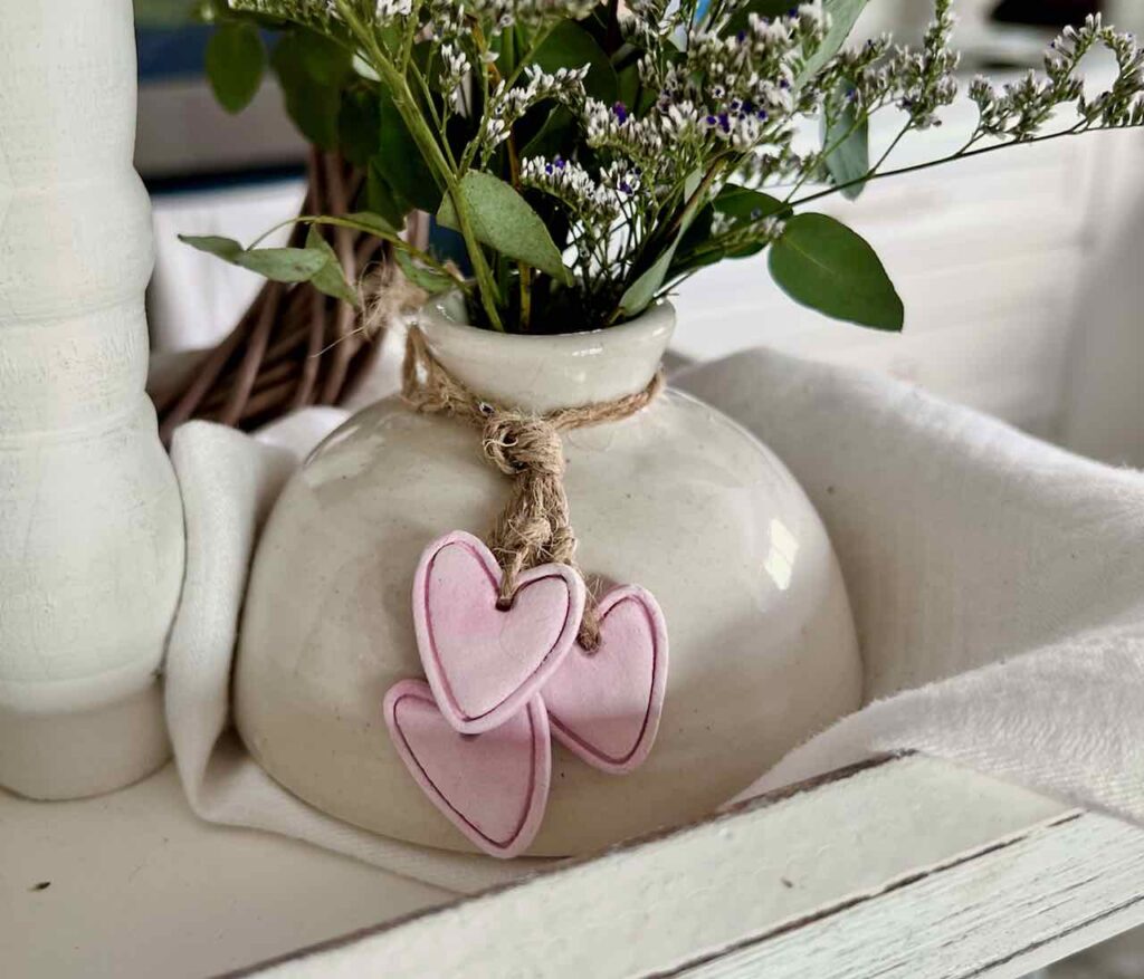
Operator: Depth estimate for the white glazed vase at (625, 533), please.
Robot: approx. 32.5 cm
Operator: How wide is the small pink heart at (486, 634), so I know how far to open the claw?
Robot: approx. 3.2 cm
Operator: how wide the white glazed vase at (625, 533) is?
Robot: approx. 10.6 cm
Operator: Distance of the white glazed vase at (625, 533) relative to the vase neck at (551, 361)?
Robot: approx. 3.3 cm
